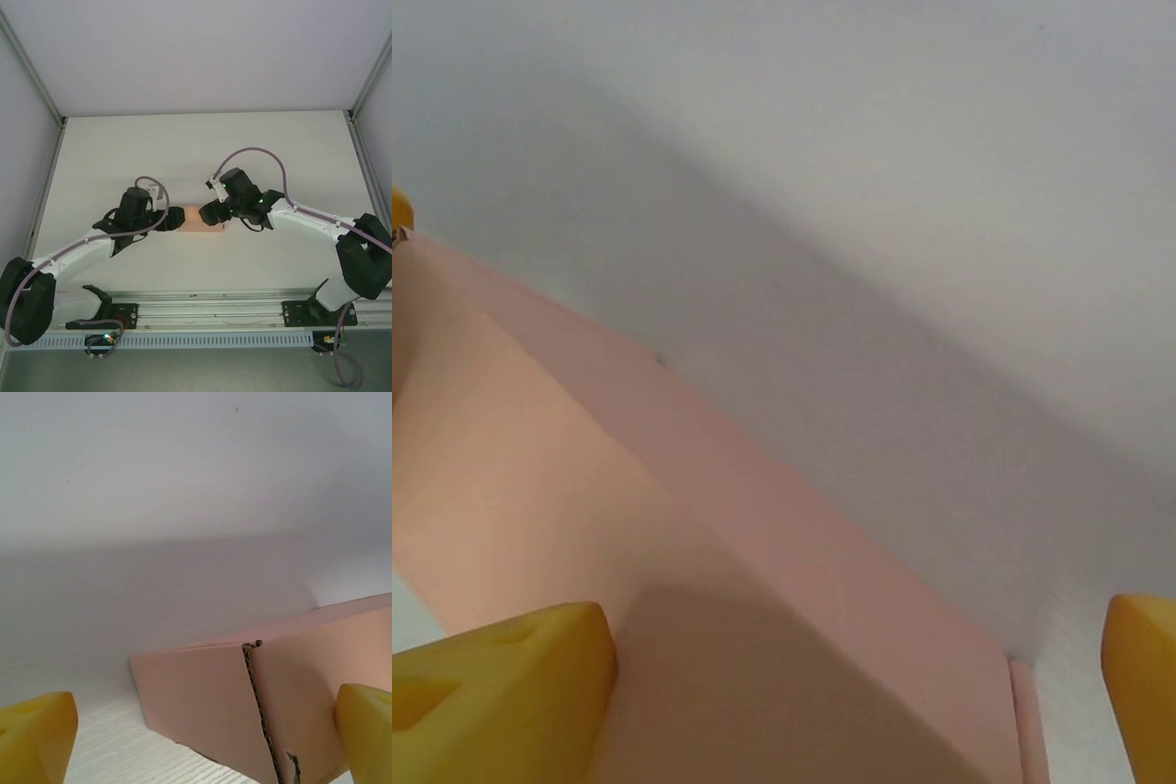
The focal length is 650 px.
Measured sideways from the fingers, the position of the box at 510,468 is 6 centimeters left.
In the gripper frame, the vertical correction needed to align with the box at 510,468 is 1 centimeter up.
